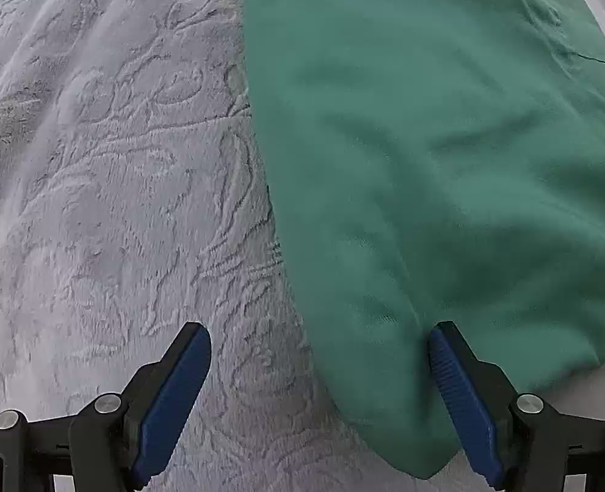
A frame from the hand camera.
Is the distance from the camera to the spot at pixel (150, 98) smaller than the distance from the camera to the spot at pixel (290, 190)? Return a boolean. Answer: False
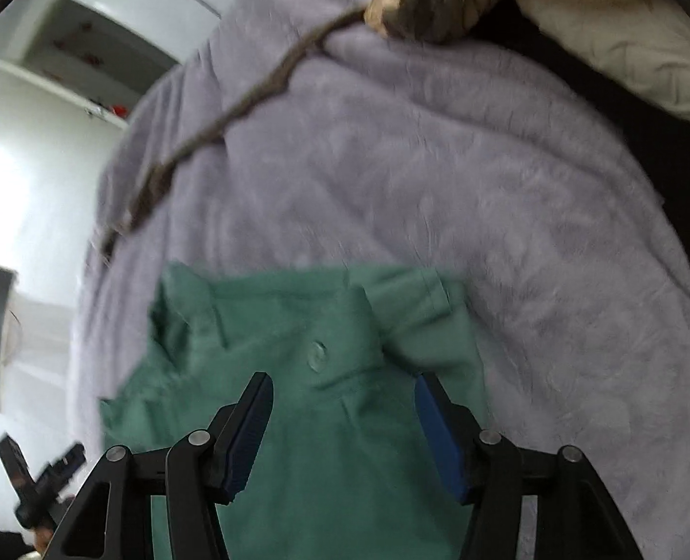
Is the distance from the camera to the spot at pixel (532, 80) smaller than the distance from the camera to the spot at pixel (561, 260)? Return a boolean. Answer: False
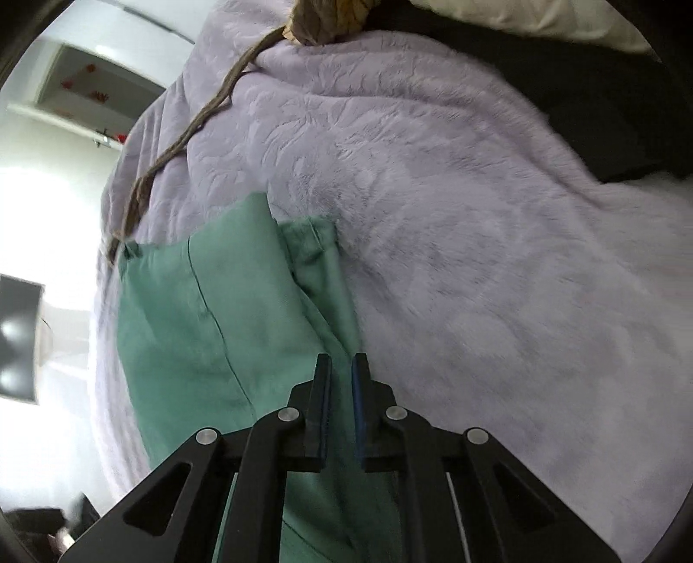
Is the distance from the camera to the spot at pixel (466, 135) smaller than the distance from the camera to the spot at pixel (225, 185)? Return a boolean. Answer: True
